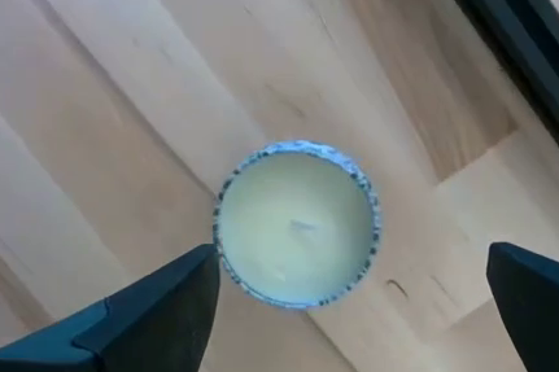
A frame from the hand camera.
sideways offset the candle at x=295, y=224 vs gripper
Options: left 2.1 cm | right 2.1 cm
left 2.1 cm
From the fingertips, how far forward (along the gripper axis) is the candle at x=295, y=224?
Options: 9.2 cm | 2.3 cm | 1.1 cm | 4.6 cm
4.6 cm
